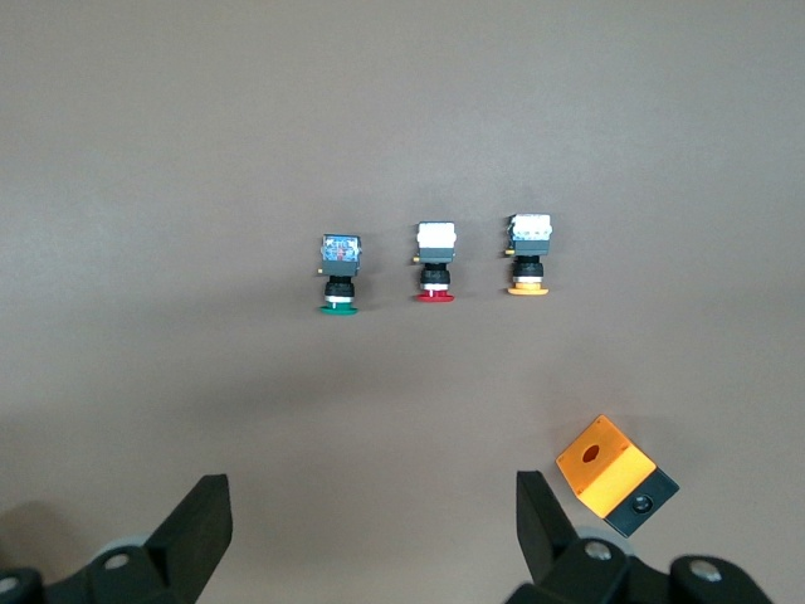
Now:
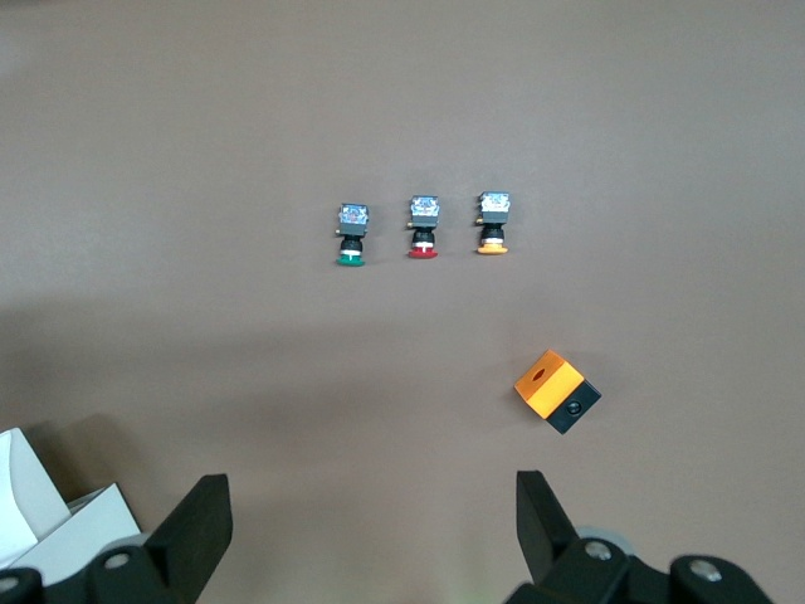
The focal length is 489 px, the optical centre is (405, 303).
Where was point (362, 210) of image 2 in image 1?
[352, 243]
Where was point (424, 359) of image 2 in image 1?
[439, 429]
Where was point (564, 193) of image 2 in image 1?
[623, 210]
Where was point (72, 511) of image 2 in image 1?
out of view
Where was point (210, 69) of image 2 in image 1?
[142, 57]
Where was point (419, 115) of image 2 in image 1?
[425, 109]
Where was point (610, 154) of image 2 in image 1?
[687, 155]
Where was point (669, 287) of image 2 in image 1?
[763, 331]
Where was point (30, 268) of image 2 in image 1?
out of view
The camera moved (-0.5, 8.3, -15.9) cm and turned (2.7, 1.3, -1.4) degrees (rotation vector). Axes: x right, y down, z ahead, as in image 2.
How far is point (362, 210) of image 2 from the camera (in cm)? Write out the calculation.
Match in image 1: (352, 243)
Lens distortion: small
Corrected for the turn = (352, 243) rotated by (-2.7, -1.3, 1.4) degrees = (342, 265)
Disparity in y = 265 - 210 = 55 px
Pixels from centre = 265 - 303 = -38 px
Depth = (focal length · move down - pixels from centre · move ahead) / disparity = (489 · 8.3 - (-38) · (-15.9)) / 55 = (4058.7 - 604.2) / 55 = 3454.5 / 55 = 62.8 cm
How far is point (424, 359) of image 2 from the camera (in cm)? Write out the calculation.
Match in image 1: (439, 429)
Lens distortion: small
Corrected for the turn = (439, 429) rotated by (-2.7, -1.3, 1.4) degrees = (425, 454)
Disparity in y = 454 - 359 = 95 px
Pixels from centre = 454 - 303 = 151 px
Depth = (focal length · move down - pixels from centre · move ahead) / disparity = (489 · 8.3 - 151 · (-15.9)) / 95 = (4058.7 - (-2400.9)) / 95 = 6459.6 / 95 = 68.0 cm
